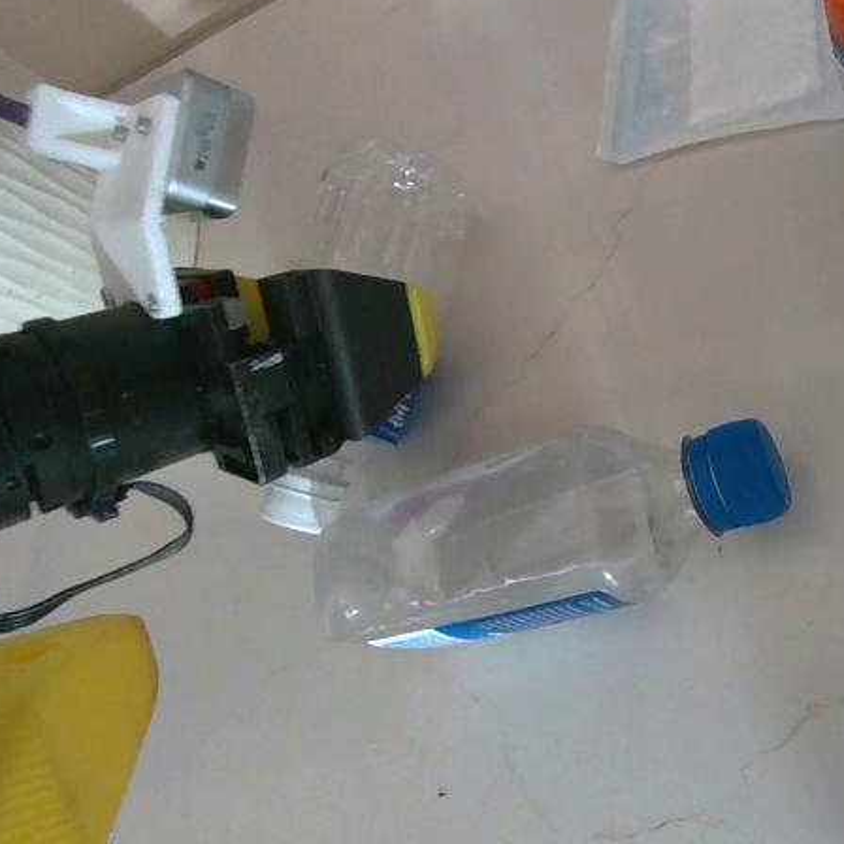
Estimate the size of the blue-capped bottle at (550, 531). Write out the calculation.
Physical size ≈ 16.1 cm
Opposite edges: (316, 596), (783, 467)
Size in the image = √((783 - 316)² + (596 - 467)²) = 484 px
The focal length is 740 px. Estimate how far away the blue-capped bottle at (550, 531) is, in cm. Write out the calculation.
Depth = focal length × physical size / size in the image = 740 × 16.1 / 484 = 24.6 cm
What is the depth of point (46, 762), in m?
0.075
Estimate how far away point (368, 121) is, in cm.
42.6
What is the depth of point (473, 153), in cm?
36.7
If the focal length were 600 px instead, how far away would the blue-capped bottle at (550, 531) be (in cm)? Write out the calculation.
Depth = focal length × physical size / size in the image = 600 × 16.1 / 484 = 20.0 cm
